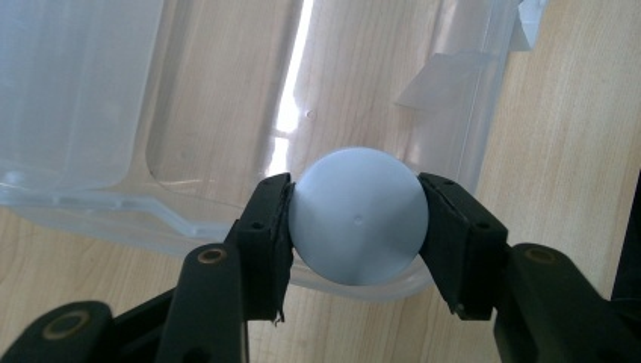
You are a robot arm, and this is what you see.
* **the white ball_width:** 3.6 centimeters
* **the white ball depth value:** 8.1 centimeters
